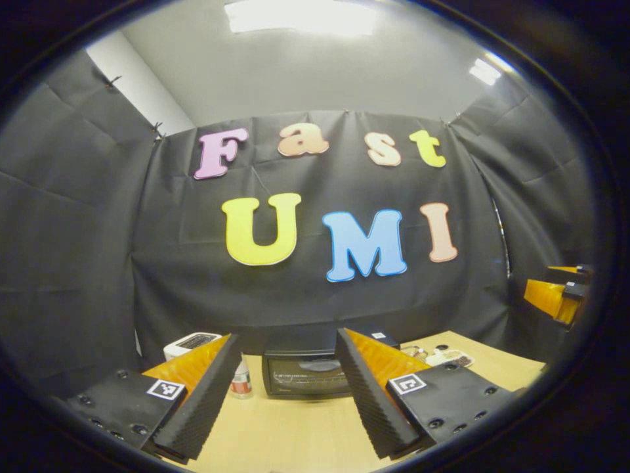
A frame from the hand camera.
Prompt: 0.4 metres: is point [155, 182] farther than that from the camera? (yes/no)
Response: yes

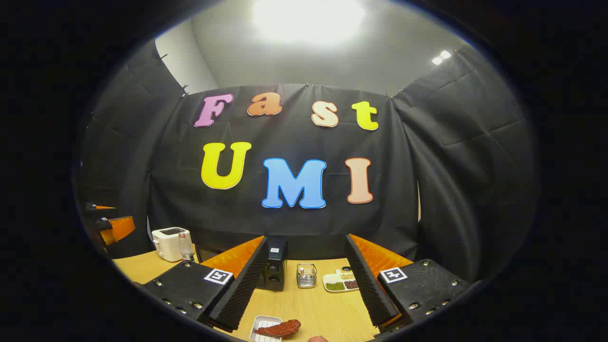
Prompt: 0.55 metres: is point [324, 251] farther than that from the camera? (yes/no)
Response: yes

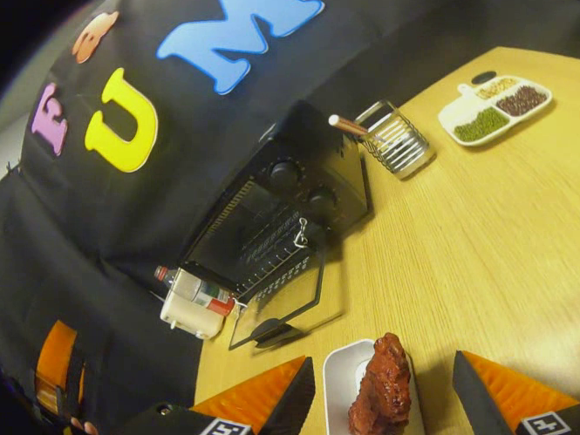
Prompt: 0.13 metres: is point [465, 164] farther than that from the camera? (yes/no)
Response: yes

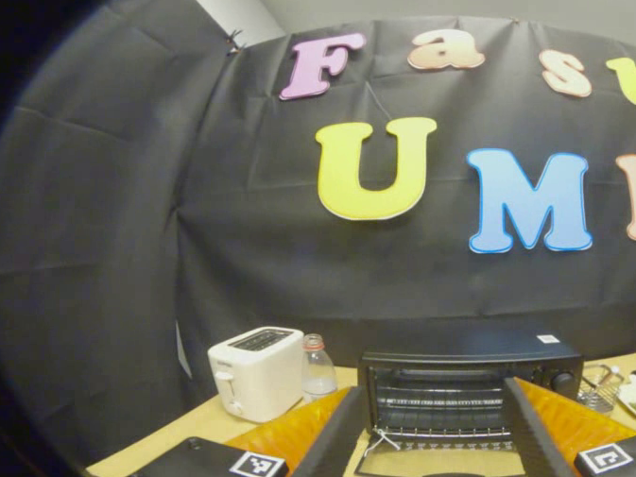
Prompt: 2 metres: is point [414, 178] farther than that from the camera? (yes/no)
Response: no

